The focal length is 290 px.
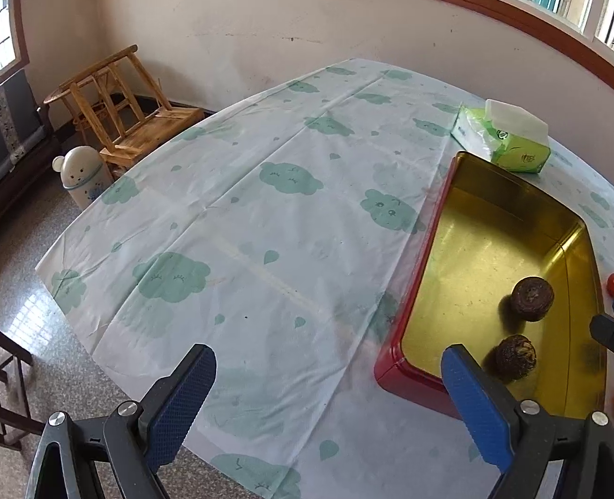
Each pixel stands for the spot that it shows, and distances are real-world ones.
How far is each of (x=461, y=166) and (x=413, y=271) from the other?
0.142 metres

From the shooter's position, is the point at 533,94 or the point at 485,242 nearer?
the point at 485,242

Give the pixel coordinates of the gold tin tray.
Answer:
(429, 275)

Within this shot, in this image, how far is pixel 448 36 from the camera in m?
0.594

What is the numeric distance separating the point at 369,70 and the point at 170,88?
5.007ft

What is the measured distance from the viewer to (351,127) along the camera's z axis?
1.172 feet

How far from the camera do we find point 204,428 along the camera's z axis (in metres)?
0.147

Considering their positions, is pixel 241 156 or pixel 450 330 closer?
pixel 450 330

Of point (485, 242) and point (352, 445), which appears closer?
point (352, 445)

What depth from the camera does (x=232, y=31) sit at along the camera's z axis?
3.229 feet

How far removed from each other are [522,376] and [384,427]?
0.357ft

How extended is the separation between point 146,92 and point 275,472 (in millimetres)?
2279

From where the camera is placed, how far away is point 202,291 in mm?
205

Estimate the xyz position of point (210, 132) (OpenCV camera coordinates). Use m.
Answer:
(-0.129, -0.154, 0.345)

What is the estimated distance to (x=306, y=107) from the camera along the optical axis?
393 millimetres

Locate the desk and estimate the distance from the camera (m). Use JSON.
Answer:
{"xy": [256, 238], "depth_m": 0.237}

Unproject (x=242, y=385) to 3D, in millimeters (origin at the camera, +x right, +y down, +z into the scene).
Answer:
(-42, 85, 164)

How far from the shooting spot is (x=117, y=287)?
0.670ft

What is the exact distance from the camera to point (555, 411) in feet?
0.451
